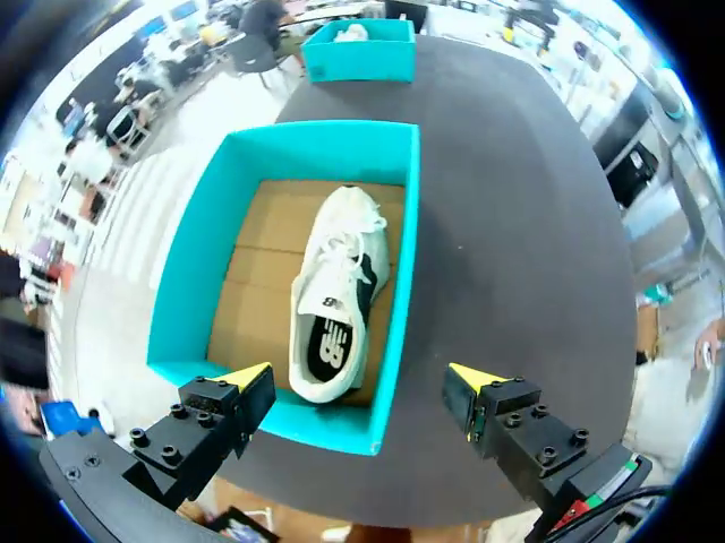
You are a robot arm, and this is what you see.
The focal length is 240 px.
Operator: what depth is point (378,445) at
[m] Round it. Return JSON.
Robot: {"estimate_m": 0.17}
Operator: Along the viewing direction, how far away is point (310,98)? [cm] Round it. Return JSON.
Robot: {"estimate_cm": 50}
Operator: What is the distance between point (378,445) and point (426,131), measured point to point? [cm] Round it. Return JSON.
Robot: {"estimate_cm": 54}
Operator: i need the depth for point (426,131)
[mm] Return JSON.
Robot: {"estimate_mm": 434}
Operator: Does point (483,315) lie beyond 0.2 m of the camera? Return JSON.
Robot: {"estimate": true}
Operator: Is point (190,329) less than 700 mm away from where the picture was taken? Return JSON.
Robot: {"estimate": true}
